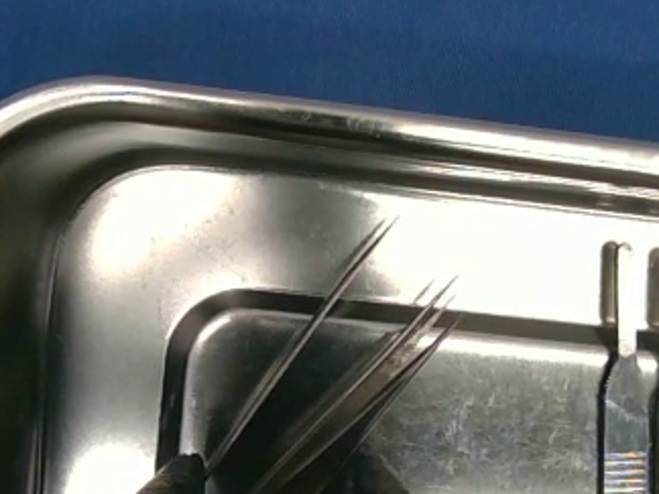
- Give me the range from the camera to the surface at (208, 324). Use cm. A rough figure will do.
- Estimated at 16 cm.
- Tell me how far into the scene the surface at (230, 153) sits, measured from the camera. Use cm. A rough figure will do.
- It's about 15 cm away.
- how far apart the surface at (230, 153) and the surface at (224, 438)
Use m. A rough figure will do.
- They're about 0.06 m apart.
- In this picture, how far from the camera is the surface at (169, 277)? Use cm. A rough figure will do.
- It's 16 cm away.
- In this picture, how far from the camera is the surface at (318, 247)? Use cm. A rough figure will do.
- Approximately 16 cm.
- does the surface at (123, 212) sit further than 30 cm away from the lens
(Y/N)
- N.
